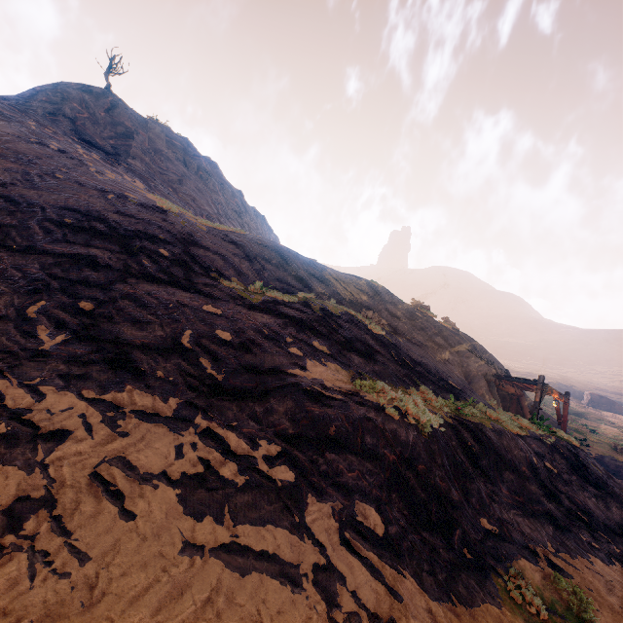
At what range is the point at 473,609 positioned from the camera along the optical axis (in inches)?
151

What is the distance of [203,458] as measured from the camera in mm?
4129

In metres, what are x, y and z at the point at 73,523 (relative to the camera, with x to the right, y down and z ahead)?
(-2.22, 1.98, 2.91)

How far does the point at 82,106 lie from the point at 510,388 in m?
37.2

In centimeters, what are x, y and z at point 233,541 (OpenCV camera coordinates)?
(-82, 241, 326)

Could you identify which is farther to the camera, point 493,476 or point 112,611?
point 493,476

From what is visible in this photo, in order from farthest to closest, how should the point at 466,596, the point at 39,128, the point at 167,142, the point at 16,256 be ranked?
1. the point at 167,142
2. the point at 39,128
3. the point at 16,256
4. the point at 466,596

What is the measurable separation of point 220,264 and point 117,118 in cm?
2451

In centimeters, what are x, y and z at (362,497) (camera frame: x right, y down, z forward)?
(74, 270, 451)

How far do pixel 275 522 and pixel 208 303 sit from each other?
5887 millimetres

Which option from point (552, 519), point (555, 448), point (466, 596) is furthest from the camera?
point (555, 448)

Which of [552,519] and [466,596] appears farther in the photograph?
[552,519]

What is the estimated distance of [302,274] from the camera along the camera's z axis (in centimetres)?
1431

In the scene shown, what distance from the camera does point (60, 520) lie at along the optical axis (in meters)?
2.91

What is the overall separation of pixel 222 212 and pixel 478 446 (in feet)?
95.9

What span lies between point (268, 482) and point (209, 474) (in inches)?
30.6

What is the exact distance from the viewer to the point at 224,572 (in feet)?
9.70

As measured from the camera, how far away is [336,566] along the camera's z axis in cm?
346

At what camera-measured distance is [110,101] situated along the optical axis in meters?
26.6

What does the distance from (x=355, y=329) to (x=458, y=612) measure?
7.45 m

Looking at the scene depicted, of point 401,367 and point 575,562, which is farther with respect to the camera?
point 401,367

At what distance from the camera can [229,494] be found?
3762mm

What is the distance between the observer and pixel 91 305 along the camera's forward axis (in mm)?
6930
